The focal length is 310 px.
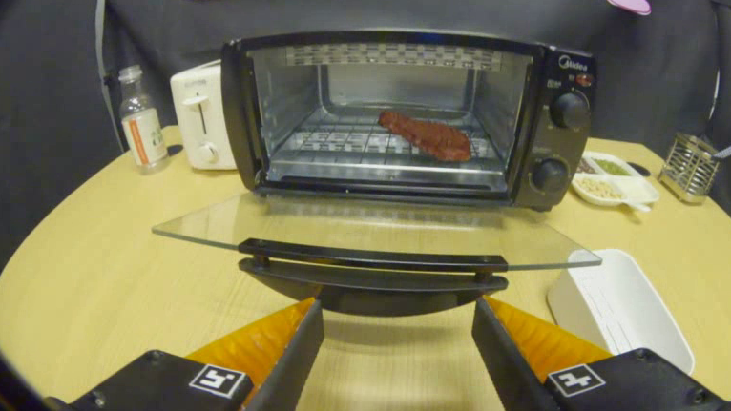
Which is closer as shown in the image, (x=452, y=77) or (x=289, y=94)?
(x=289, y=94)

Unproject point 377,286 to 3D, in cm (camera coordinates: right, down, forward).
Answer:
(0.5, 4.1, 13.1)

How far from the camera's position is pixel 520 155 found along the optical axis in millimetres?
251

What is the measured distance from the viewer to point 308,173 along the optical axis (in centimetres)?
31.7

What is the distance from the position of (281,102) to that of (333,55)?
0.275 feet

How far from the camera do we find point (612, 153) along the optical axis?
1.454 ft

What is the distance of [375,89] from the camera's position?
1.456ft

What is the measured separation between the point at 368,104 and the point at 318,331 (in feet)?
1.352

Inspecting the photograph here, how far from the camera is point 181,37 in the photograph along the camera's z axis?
1.682 feet

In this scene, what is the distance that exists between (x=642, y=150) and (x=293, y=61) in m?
0.708

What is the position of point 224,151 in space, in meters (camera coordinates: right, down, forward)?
(-0.192, -0.080, 0.379)

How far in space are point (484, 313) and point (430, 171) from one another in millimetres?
207

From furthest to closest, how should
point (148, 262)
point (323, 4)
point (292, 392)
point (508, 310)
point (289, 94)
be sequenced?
point (323, 4) > point (289, 94) > point (148, 262) > point (508, 310) > point (292, 392)

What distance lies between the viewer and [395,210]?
314mm

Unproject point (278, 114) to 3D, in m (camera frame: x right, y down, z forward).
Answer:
(-0.100, -0.113, 0.320)

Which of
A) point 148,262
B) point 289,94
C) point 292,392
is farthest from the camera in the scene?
point 289,94

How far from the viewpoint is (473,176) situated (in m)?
0.294

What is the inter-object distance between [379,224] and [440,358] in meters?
0.159

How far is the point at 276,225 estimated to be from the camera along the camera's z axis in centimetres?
29.9

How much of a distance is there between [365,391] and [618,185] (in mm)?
412

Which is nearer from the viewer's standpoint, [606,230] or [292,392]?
[292,392]

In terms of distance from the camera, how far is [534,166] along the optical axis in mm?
248

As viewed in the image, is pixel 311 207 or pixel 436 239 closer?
pixel 436 239
